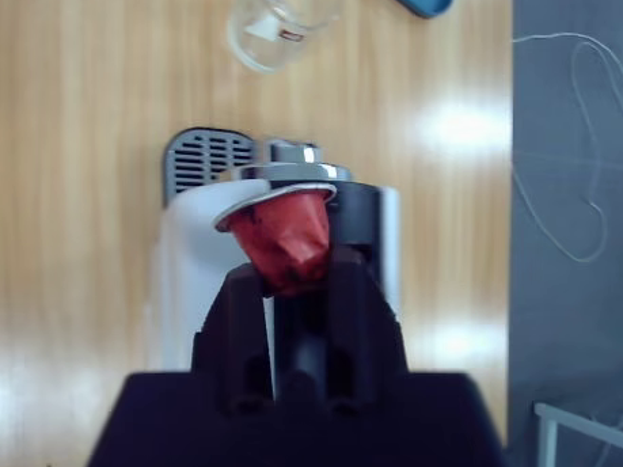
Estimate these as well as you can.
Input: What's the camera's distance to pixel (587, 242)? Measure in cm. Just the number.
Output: 176.4
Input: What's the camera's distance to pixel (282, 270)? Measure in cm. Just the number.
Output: 11.1
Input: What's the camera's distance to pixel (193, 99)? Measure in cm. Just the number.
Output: 34.9
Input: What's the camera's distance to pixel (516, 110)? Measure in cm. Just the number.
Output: 159.6
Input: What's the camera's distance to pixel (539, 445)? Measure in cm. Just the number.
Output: 159.3
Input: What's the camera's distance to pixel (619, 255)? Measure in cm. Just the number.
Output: 187.2
